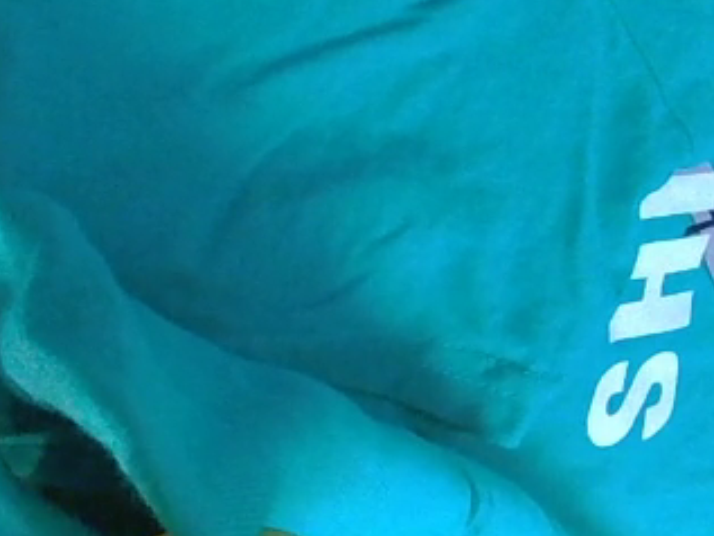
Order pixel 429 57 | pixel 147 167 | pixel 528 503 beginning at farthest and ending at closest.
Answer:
pixel 528 503, pixel 429 57, pixel 147 167

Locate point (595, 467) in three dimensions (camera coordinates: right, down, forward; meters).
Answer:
(0.063, 0.054, 0.249)

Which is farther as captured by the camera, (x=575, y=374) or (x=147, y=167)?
(x=575, y=374)

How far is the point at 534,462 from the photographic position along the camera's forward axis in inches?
9.20

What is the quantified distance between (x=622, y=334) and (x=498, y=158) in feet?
0.23

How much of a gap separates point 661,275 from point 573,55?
2.79 inches

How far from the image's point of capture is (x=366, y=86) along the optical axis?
0.543ft

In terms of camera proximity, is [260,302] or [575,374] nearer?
[260,302]

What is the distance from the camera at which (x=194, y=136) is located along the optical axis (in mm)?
150

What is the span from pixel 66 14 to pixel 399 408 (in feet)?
0.36

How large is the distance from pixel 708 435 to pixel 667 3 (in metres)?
0.13

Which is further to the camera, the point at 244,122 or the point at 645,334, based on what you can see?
the point at 645,334

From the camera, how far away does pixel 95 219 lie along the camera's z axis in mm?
143

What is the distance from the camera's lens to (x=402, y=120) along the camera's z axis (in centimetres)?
17.2

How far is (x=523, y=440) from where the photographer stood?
8.92 inches

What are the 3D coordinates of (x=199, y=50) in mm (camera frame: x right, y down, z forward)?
(-27, -37, 146)

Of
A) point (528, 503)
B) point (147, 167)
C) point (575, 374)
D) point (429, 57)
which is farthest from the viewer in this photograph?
point (575, 374)

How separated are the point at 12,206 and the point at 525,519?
14.0 cm

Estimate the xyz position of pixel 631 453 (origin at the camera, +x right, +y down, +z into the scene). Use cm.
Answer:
(7.4, 5.1, 25.5)

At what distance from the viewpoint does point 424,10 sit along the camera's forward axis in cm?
16.8

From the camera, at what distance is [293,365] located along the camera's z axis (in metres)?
0.18

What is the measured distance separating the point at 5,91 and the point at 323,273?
69 mm

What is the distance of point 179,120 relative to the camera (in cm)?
14.7
